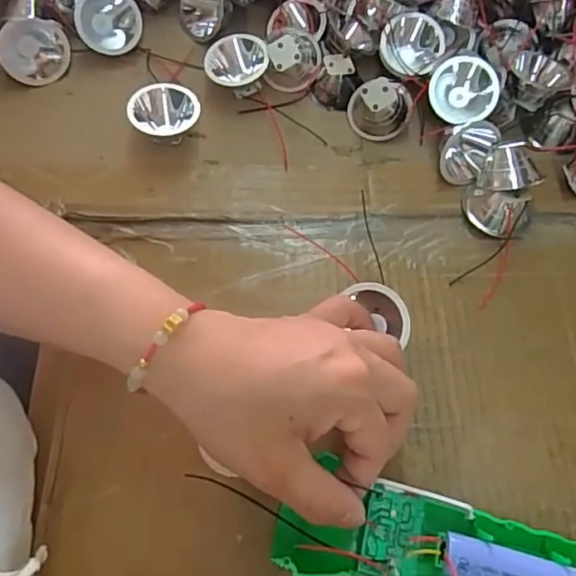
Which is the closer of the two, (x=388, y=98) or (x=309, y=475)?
(x=309, y=475)

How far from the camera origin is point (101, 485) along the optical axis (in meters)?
0.303

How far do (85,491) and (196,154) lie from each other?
0.204 m

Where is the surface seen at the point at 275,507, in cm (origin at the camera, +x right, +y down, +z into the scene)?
(-0.5, 10.1, 28.3)

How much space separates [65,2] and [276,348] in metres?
0.295

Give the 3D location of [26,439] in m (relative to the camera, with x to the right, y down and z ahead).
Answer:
(-0.125, 0.070, 0.287)

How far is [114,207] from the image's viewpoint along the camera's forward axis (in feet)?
1.143

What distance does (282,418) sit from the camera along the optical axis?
23.2 cm

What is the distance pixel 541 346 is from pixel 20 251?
279 millimetres

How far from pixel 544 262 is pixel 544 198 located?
4.3cm

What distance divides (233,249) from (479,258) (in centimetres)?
15.2

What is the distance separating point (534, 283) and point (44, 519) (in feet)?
0.973

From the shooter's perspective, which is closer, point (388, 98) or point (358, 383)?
point (358, 383)

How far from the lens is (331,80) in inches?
14.90

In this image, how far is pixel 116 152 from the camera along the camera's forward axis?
359 mm

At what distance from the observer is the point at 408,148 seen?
376 mm

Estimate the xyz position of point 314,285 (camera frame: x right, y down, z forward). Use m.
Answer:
(0.016, -0.004, 0.348)

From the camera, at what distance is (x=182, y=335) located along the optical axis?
0.237 m

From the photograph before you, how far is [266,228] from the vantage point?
355 millimetres

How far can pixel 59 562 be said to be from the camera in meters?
0.290
